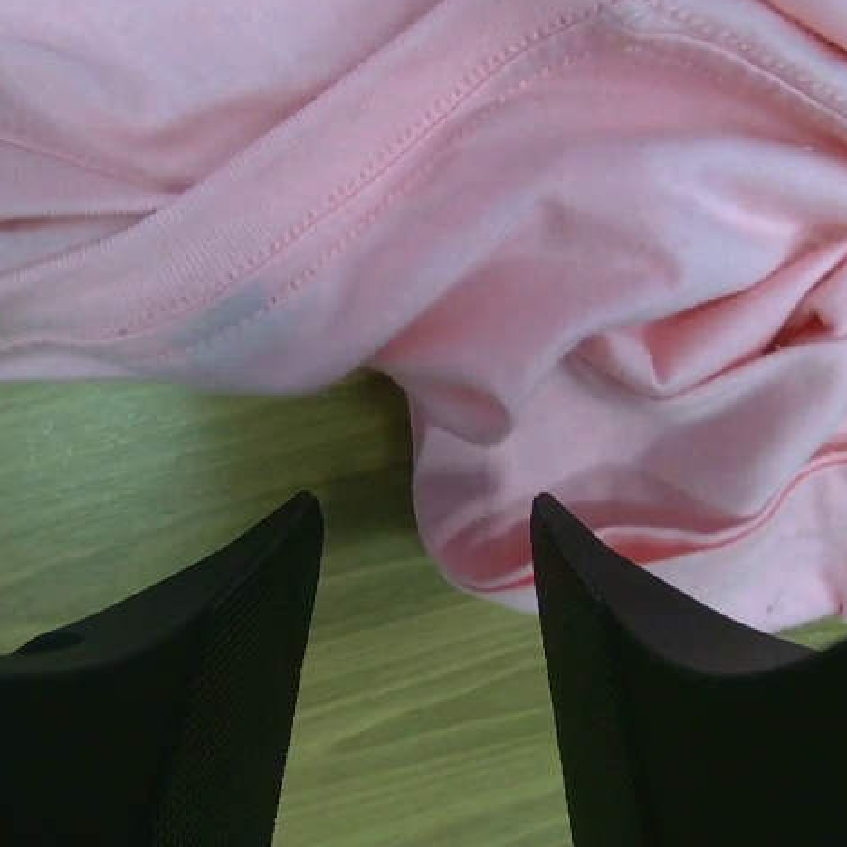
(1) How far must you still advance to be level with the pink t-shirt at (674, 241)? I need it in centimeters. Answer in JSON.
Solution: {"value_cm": 1.7}
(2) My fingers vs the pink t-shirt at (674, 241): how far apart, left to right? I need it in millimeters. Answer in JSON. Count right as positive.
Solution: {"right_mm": 43}
